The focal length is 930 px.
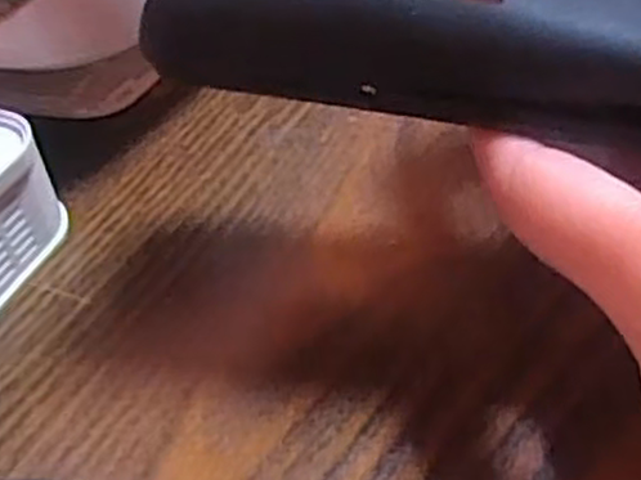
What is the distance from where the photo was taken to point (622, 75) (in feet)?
0.512

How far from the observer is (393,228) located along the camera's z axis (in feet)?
0.764

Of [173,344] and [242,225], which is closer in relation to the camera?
[173,344]

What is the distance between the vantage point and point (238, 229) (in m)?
0.239

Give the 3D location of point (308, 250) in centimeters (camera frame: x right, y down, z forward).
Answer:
(-0.3, 0.2, 23.1)

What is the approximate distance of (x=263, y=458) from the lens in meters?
0.192

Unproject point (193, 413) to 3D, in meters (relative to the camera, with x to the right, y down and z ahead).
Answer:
(-0.026, 0.035, 0.202)

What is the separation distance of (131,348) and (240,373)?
1.03 inches

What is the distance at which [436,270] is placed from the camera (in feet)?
0.728

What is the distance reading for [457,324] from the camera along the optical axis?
0.210 metres

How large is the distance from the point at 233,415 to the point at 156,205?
70mm

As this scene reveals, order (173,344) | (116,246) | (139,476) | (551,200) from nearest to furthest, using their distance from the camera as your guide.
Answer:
(551,200)
(139,476)
(173,344)
(116,246)

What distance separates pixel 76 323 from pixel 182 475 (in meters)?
0.050

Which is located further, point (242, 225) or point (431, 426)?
point (242, 225)

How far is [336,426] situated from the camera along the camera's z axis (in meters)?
0.196

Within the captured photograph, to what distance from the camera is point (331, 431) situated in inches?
7.68

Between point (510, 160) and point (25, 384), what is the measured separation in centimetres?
11.8

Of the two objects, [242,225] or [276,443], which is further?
[242,225]

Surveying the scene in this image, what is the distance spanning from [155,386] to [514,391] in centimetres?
7.6

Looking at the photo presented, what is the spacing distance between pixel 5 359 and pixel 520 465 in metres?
0.114

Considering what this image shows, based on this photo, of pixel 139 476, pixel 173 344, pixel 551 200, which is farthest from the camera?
pixel 173 344

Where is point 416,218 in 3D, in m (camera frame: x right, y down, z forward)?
(0.024, -0.006, 0.233)

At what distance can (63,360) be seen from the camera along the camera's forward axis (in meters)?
0.215
